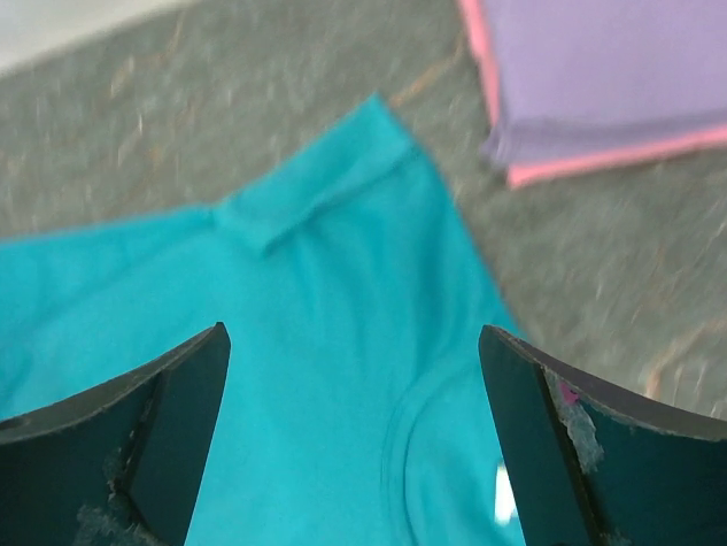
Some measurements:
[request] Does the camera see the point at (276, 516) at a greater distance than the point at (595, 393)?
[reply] yes
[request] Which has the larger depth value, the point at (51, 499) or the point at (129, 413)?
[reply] the point at (129, 413)
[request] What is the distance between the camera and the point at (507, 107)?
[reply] 0.279 m
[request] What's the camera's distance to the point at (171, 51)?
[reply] 0.384 m
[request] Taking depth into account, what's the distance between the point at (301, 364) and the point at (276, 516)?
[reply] 0.100 m
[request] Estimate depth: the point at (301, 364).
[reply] 0.310 m
